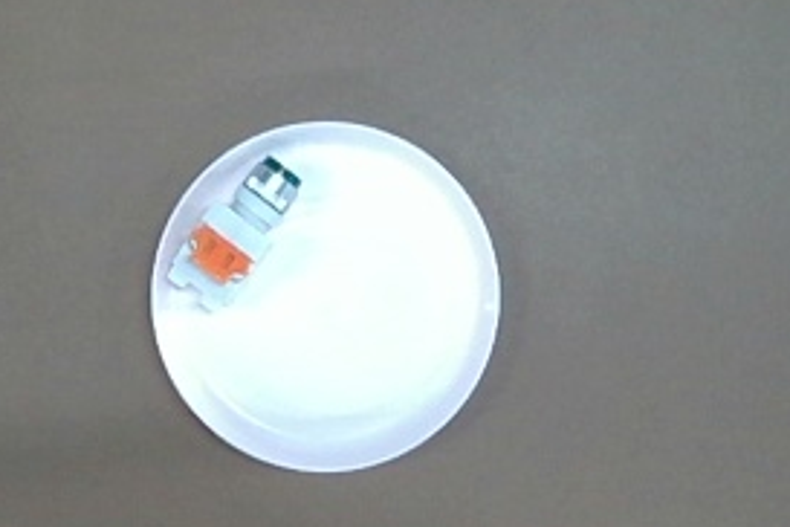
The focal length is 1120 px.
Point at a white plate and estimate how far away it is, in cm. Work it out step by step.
Position in the image: (348, 351)
Opposite edges: (151, 296), (499, 296)
Apparent span = 499 − 151 = 348 px
Actual span ≈ 18.4 cm
Distance = focal length × actual span ÷ apparent span = 1120 × 18.4 ÷ 348 = 59.2 cm
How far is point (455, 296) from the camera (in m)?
0.603
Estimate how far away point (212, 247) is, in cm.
57.4
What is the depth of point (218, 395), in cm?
60.8
